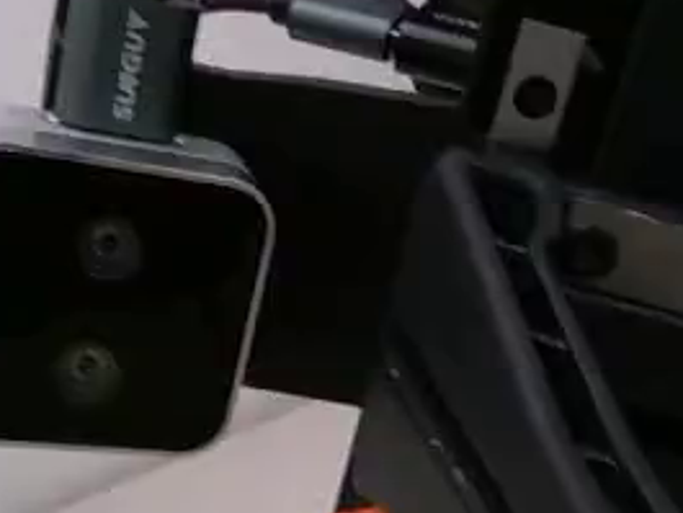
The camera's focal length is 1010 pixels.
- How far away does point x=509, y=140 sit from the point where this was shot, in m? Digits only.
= 0.139
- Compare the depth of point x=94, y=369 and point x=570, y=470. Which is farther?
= point x=94, y=369
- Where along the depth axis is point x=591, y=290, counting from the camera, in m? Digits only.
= 0.118
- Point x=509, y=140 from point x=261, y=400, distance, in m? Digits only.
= 0.867
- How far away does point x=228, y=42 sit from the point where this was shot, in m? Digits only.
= 0.881
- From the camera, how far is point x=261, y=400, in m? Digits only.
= 0.986
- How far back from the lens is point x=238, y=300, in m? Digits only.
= 0.138
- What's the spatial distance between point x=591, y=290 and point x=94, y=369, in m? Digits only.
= 0.067
